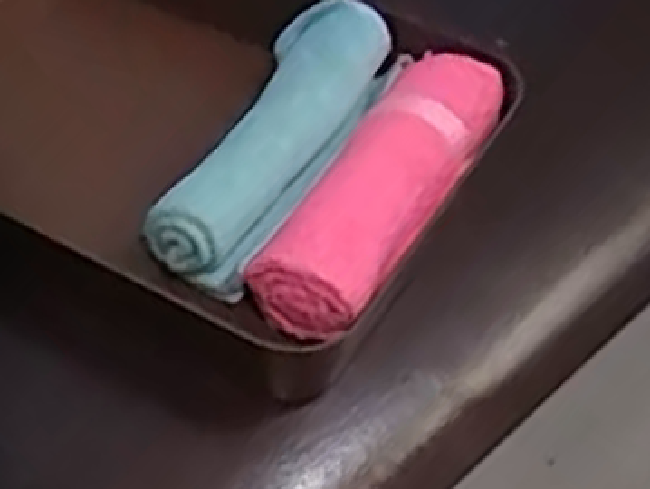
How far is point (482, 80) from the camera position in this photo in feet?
1.75

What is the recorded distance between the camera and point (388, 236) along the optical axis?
1.543ft

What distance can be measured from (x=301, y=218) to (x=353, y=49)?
3.77 inches

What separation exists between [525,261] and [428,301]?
0.05m

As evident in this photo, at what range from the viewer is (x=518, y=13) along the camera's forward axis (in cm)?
104.6

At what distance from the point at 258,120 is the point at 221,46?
100 mm

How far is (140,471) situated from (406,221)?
0.451 feet

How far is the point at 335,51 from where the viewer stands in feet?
1.71

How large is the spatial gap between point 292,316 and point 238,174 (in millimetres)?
60

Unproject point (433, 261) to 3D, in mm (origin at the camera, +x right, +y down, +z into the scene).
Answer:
(45, 8, 522)

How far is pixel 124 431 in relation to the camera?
46.2 centimetres

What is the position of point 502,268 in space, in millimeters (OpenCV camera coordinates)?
(75, 11, 529)

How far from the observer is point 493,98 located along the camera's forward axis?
527 millimetres

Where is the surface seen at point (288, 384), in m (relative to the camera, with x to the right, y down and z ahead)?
(-0.013, 0.052, 0.453)

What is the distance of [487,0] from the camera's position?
43.91 inches

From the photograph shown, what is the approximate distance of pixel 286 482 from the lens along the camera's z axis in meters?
0.45

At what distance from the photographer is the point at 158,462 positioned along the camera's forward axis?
0.45 m
